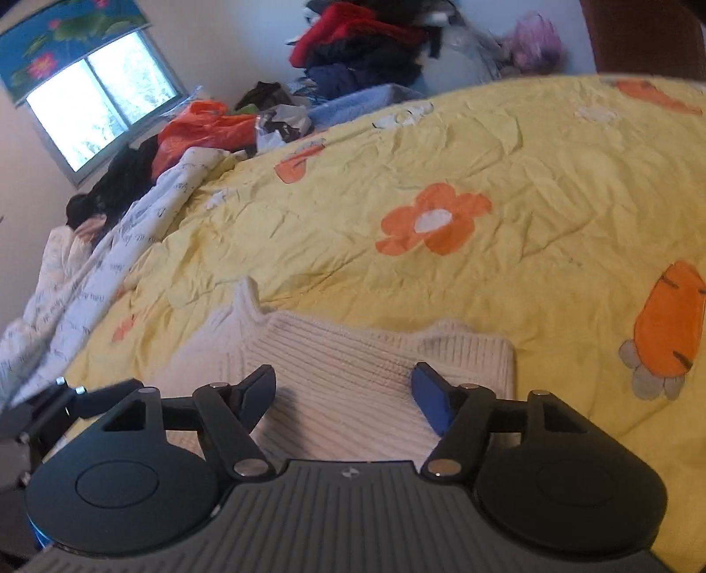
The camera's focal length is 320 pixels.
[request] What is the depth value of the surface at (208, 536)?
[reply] The surface at (208, 536) sits about 3.7 centimetres away.
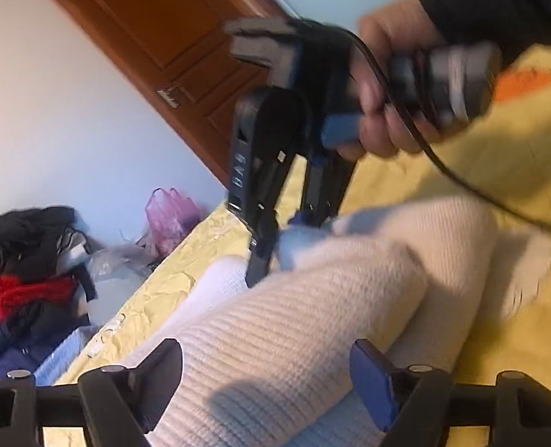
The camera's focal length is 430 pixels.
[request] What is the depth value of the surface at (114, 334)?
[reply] The surface at (114, 334) sits about 64.6 centimetres away.
